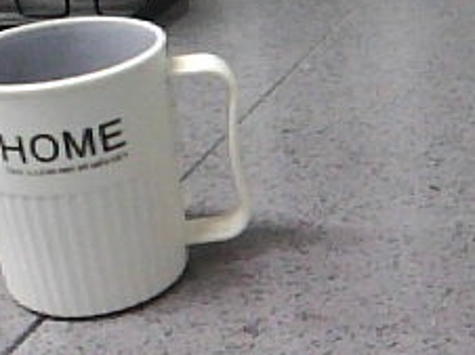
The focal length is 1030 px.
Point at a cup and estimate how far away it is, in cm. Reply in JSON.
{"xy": [62, 103], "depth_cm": 34.9}
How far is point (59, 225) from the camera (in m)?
0.38
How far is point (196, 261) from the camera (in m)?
0.43
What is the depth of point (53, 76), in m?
0.41
